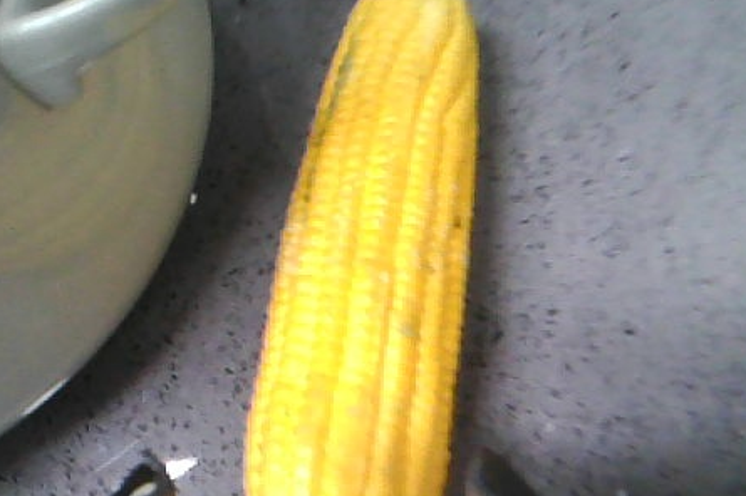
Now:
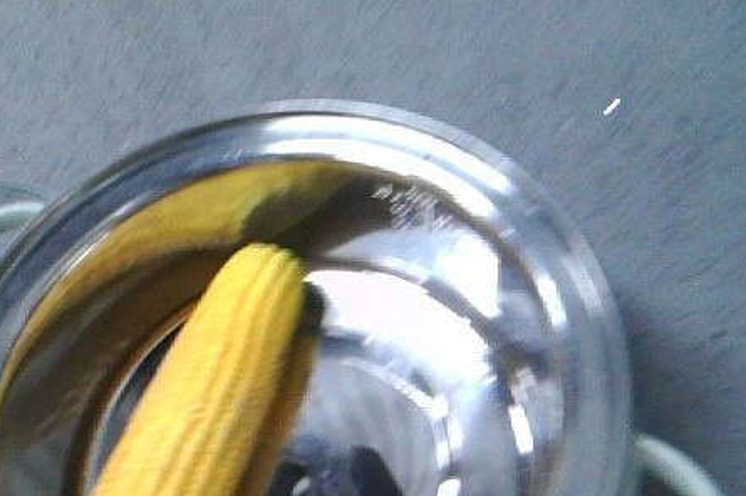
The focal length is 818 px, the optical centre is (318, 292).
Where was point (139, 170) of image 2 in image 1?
out of view
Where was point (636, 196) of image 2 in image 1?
out of view
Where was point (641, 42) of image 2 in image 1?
out of view
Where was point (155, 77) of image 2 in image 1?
out of view
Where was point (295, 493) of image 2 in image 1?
on the gripper
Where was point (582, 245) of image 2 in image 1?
out of view
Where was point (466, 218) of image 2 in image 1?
out of view
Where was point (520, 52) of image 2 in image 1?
out of view
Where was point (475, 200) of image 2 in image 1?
out of view
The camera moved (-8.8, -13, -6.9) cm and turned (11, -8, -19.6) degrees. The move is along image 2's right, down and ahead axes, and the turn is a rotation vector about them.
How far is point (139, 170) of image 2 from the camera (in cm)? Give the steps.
In image 1: out of view, so can't triangulate
Depth ≈ 33.6 cm
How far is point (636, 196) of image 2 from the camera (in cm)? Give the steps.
In image 1: out of view, so can't triangulate
Depth ≈ 44.7 cm
